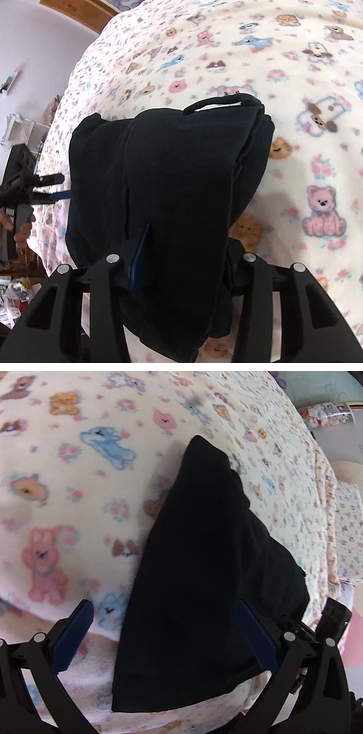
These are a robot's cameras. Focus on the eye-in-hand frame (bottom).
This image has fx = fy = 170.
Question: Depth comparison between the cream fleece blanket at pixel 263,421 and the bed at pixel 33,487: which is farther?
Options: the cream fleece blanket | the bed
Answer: the cream fleece blanket

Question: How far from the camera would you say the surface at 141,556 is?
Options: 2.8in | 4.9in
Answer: 4.9in

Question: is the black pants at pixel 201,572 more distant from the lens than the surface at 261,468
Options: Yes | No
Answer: No

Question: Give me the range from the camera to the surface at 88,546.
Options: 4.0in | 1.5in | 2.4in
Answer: 4.0in

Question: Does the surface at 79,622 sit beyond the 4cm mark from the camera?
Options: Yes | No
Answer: Yes

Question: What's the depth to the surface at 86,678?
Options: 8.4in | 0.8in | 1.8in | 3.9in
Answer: 3.9in

